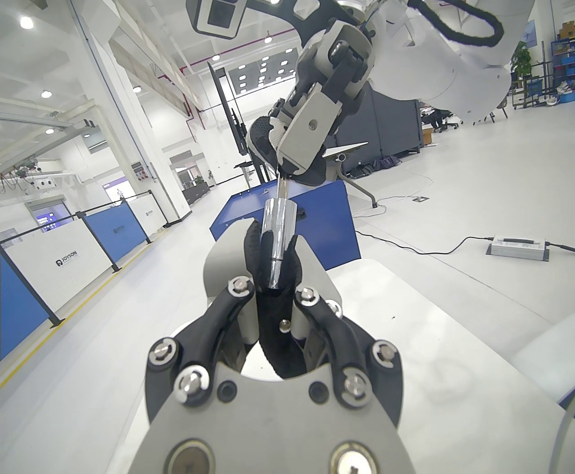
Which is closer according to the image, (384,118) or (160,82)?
(384,118)

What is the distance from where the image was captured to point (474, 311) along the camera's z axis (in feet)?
3.184

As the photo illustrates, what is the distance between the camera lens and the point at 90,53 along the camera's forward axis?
381.6 centimetres

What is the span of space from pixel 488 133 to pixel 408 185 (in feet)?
8.346

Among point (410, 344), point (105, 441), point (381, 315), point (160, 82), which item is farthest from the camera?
point (160, 82)

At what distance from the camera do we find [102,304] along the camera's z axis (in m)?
2.594

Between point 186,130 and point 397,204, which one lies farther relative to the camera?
point 186,130

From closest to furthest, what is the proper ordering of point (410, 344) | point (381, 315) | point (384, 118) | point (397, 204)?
point (410, 344), point (381, 315), point (397, 204), point (384, 118)

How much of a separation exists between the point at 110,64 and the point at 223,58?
3.112 meters

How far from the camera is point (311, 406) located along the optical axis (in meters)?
0.056

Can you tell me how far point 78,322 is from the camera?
234.5cm

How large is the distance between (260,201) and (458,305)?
1108 mm

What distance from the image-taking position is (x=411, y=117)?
363.9cm

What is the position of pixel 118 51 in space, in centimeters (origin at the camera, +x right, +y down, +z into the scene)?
(-345.8, -419.1, 434.2)

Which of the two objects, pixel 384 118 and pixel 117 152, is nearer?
pixel 384 118

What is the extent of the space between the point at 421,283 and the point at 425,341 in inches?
44.47

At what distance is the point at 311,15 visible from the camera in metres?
0.169

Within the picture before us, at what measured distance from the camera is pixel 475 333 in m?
0.879

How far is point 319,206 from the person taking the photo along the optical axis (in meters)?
0.618

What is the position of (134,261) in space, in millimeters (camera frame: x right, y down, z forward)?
(-2595, 382, 3893)

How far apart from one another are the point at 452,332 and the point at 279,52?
8046 millimetres

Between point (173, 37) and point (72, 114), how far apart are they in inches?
116.53

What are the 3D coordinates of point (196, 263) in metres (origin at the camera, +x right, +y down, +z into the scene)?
(-1.008, 0.290, 2.761)
